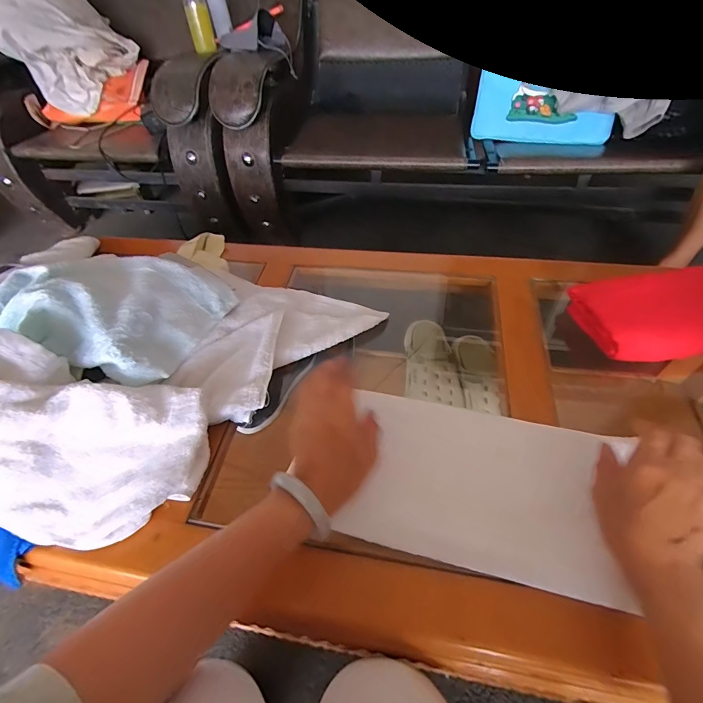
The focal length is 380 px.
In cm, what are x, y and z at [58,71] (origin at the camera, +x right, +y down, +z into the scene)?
(-94.6, -90.5, 120.6)

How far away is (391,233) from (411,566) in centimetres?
118.4

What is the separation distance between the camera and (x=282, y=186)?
1.14 m

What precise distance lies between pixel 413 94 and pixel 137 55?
94.9 cm

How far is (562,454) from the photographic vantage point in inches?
15.59

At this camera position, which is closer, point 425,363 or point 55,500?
point 55,500

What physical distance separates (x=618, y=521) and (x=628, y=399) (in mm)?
667

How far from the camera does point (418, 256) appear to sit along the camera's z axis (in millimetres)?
713

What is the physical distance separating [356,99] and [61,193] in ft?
3.56

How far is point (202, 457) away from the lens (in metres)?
0.44

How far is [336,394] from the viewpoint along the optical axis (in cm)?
36.8

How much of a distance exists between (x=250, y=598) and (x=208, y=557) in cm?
5.8

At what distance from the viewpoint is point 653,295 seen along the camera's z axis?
0.52 meters

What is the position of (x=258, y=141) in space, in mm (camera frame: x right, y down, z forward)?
(-252, -570, 1019)

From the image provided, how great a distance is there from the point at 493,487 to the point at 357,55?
1428 mm

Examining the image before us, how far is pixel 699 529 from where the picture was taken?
30.2 cm

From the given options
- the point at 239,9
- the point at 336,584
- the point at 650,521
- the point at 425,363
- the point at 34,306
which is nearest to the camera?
the point at 650,521

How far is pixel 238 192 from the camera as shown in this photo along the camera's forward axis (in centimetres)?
111.5

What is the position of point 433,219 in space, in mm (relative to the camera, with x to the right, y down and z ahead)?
(285, -459, 1316)

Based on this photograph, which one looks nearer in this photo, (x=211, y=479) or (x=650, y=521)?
(x=650, y=521)

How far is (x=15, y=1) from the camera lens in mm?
1066

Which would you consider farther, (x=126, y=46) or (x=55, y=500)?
(x=126, y=46)

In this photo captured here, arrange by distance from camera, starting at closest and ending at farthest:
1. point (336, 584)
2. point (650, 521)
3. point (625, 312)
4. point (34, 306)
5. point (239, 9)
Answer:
1. point (650, 521)
2. point (336, 584)
3. point (34, 306)
4. point (625, 312)
5. point (239, 9)
